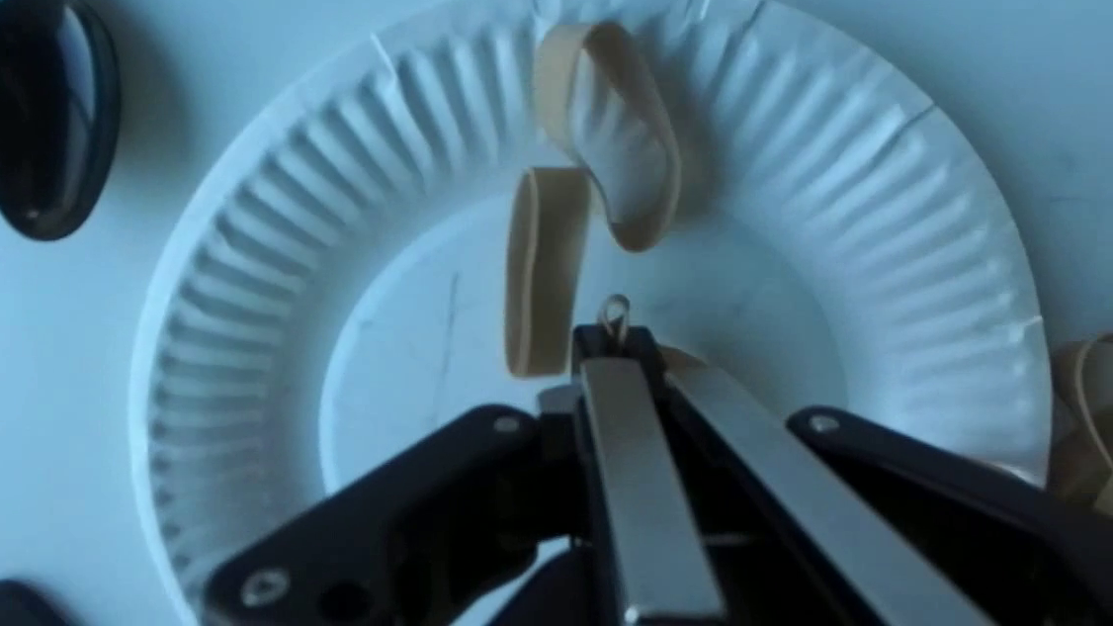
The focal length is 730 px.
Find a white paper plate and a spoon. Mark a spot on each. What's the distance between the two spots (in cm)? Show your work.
White paper plate: at (842, 283), depth ≈ 18.2 cm
Spoon: at (42, 78), depth ≈ 16.0 cm
Difference across the image ≈ 19.2 cm
Depth difference = 18.2 - 16.0 = 2.2 cm
Total distance = √(difference across the image² + depth difference²) = √(19.2² + 2.2²) = 19.3 cm
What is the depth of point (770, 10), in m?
0.155
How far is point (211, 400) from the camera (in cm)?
18.6
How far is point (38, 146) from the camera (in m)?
0.163
